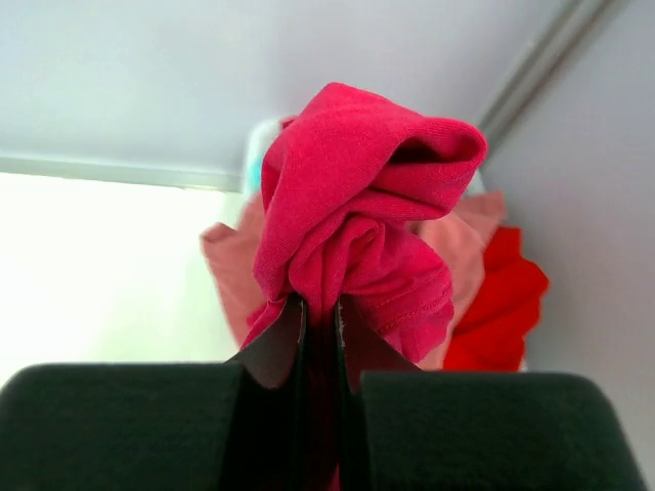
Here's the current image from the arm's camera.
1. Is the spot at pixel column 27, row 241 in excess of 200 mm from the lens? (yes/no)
Yes
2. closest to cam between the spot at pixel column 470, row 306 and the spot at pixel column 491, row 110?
The spot at pixel column 470, row 306
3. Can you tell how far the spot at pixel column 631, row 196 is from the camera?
Around 303 mm
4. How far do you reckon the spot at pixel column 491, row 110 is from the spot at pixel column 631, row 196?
Around 189 mm
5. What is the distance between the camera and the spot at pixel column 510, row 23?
Around 358 mm
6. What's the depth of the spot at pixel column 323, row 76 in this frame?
Around 400 mm
